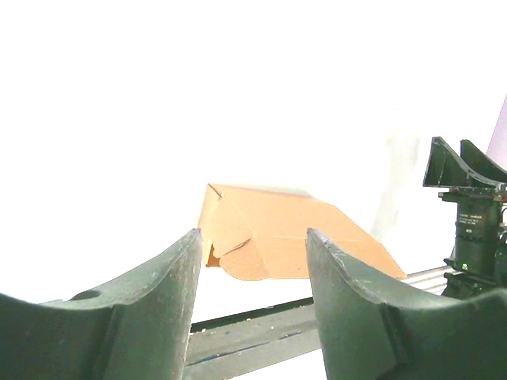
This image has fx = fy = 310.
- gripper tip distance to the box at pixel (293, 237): 16.5 cm.
